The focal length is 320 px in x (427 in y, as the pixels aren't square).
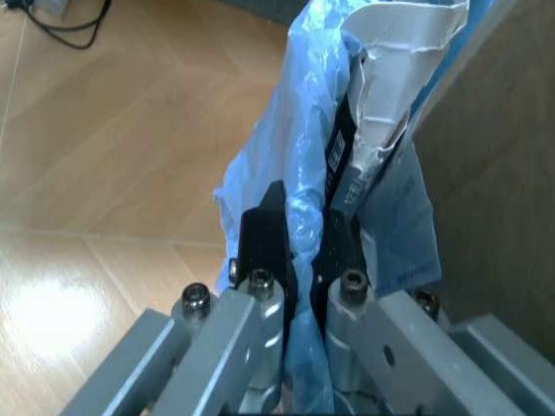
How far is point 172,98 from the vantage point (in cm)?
88.8

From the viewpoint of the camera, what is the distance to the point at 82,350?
68.5cm

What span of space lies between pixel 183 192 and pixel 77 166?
25.9cm

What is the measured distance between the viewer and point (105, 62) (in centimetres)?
84.4

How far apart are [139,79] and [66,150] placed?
23.4cm

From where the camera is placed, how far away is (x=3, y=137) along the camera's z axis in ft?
2.367

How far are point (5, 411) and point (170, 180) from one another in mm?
496

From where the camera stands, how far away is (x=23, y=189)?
71.2 centimetres

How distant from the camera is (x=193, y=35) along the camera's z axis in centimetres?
95.4

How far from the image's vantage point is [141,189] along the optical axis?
80.6cm

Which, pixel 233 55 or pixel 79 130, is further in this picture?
pixel 233 55

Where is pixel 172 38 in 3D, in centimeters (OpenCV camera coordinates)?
(-30.9, -37.7, 92.9)

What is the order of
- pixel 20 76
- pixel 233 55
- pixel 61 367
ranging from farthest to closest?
pixel 233 55
pixel 20 76
pixel 61 367

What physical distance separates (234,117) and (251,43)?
21.5 centimetres

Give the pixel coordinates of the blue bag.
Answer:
(284, 159)

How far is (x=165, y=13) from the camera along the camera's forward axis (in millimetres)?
938

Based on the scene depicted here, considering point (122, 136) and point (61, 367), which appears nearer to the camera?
point (61, 367)

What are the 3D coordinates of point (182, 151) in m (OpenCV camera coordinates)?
(-0.259, -0.117, 0.866)
